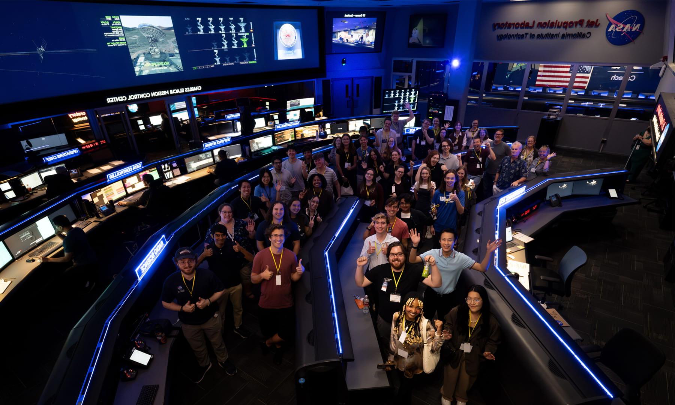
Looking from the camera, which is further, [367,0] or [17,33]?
[367,0]

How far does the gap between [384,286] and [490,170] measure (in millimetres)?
3953

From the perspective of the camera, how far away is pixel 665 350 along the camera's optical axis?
12.1ft

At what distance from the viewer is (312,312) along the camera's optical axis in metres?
2.91

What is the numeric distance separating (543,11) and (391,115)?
17.4 feet

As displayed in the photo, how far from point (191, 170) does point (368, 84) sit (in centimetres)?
756

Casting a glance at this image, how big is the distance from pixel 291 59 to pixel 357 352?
849cm

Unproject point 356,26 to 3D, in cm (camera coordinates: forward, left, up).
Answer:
(1084, -62, 576)

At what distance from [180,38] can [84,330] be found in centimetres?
680

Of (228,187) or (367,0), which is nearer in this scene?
(228,187)

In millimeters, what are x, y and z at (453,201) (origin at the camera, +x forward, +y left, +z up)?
(4141, -1457, 16)

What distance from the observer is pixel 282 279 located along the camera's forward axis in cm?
308

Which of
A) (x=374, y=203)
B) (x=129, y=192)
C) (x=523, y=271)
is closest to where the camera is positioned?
(x=523, y=271)

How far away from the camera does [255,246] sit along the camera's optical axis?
4.05 metres

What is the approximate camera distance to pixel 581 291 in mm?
4527

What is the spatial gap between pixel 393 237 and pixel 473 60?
31.5 feet

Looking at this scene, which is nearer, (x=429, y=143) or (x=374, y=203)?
(x=374, y=203)

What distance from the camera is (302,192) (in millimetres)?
4707

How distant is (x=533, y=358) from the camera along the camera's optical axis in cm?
240

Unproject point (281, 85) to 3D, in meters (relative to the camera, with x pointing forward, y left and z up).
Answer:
(11.57, 1.96, 4.08)

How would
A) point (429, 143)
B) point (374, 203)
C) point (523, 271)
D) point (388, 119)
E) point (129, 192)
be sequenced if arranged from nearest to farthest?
point (523, 271)
point (374, 203)
point (129, 192)
point (429, 143)
point (388, 119)

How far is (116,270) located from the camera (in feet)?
17.1

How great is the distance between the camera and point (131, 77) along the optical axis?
684cm
